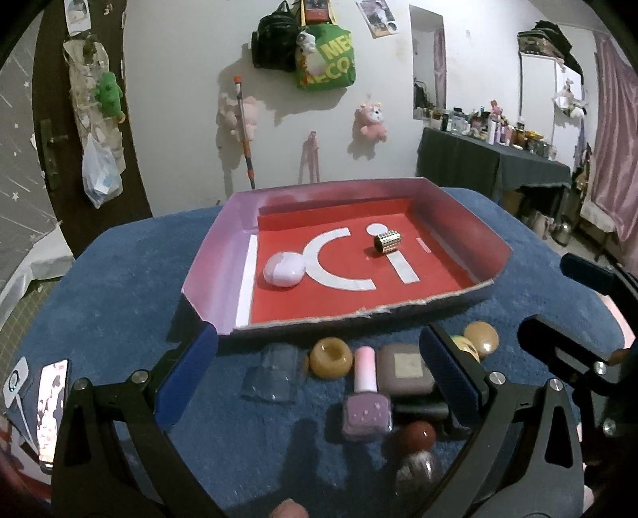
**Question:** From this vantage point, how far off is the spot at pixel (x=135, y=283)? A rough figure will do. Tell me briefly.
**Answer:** Somewhere near 29 centimeters.

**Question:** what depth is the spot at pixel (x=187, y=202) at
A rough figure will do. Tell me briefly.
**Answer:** It's 136 centimeters away.

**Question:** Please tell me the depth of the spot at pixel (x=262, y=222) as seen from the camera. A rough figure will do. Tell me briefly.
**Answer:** Somewhere near 37 centimeters.

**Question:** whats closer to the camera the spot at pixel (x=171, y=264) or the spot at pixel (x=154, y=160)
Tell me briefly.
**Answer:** The spot at pixel (x=171, y=264) is nearer the lens.

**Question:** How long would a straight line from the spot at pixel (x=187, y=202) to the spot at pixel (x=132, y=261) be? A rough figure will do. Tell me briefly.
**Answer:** Somewhere around 117 centimeters.

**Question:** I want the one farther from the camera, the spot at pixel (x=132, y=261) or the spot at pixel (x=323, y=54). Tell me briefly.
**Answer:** My answer is the spot at pixel (x=323, y=54).

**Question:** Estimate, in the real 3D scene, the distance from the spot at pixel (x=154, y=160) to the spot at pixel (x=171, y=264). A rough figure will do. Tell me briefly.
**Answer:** Estimated: 124 centimeters.

